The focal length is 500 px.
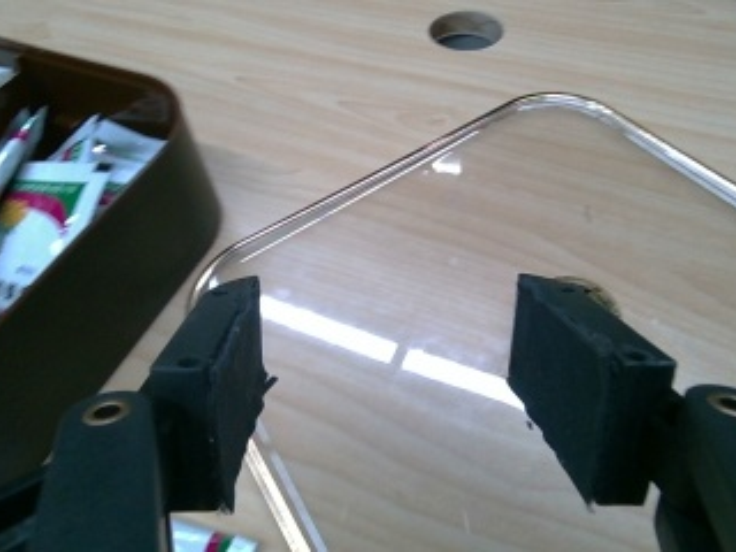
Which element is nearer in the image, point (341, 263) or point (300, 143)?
point (341, 263)

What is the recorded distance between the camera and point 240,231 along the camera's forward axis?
0.250m

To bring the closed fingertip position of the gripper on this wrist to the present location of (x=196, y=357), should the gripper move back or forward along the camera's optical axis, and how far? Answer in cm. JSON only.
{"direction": "back", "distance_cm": 4.1}

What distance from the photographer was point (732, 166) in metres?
0.261

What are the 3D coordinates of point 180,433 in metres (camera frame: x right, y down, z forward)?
(-0.027, 0.023, 0.070)

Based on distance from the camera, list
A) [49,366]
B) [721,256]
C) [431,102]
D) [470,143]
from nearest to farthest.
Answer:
[49,366] → [721,256] → [470,143] → [431,102]

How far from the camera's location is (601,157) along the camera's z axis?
0.268 m

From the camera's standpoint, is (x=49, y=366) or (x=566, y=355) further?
(x=49, y=366)

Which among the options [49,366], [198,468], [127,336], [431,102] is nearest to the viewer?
[198,468]

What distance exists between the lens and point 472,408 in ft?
0.638

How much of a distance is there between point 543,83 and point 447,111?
0.209ft

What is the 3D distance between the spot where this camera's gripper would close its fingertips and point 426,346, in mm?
102

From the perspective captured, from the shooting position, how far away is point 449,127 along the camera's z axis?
0.287 meters

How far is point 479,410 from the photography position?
194 mm

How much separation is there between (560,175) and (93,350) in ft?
0.768

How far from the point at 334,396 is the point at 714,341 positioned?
0.509 ft

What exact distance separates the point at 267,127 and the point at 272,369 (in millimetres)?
156

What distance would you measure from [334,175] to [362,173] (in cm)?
1.5

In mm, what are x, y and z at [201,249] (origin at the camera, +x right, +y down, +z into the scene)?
(-80, -13, 237)

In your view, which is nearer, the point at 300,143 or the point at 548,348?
the point at 548,348

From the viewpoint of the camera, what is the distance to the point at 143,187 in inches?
7.43

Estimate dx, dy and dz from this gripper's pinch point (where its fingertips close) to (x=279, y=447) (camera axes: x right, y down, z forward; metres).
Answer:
(-0.038, 0.057, 0.076)

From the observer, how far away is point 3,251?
0.647ft

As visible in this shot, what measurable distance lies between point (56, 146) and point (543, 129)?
27.9 centimetres

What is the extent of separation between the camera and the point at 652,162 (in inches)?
10.44

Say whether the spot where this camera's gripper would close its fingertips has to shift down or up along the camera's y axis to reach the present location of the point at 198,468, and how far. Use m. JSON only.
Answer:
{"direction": "down", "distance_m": 0.019}

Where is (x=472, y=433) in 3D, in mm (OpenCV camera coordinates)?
(39, 59, 189)
